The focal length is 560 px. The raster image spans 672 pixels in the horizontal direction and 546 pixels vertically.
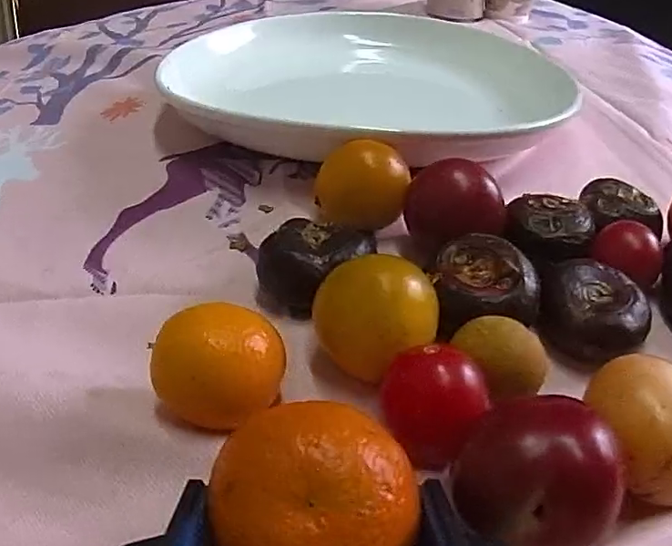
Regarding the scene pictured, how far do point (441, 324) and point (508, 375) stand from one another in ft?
0.10

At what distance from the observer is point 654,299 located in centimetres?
19.5

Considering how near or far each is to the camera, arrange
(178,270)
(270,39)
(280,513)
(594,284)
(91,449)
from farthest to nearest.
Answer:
(270,39) > (178,270) > (594,284) > (91,449) > (280,513)

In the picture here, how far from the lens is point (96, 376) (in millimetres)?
164

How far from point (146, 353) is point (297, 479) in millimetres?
96

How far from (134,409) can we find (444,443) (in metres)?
0.09

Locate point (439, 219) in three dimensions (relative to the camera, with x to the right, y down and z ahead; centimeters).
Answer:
(3.7, -2.0, 20.1)

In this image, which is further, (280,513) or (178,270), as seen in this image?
(178,270)

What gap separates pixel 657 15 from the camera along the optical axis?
52.69 inches

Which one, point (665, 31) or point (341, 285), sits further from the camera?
point (665, 31)

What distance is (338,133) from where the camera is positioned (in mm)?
231

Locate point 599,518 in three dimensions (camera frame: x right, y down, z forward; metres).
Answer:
(0.058, 0.051, 0.103)

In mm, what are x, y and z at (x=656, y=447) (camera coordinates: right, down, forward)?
(78, 39, 114)

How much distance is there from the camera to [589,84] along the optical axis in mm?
413

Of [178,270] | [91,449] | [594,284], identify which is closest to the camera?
[91,449]

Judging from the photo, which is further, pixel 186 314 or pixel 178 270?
pixel 178 270

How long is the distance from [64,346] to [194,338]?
65 millimetres

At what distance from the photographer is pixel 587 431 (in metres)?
0.11

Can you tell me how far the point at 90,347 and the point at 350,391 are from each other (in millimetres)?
89

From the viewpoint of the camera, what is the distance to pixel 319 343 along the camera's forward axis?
16.2cm

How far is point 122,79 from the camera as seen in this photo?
0.42 m

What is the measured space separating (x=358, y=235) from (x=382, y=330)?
2.20 inches

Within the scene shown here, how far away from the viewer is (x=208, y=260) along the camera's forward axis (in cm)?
21.8
